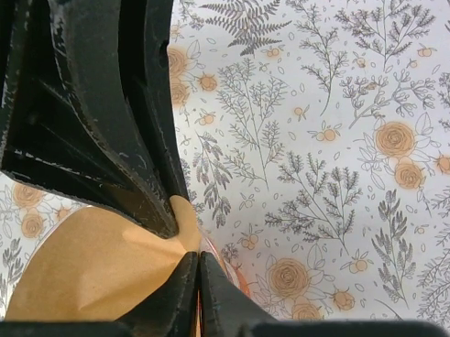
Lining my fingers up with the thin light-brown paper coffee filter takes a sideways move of 5 cm left.
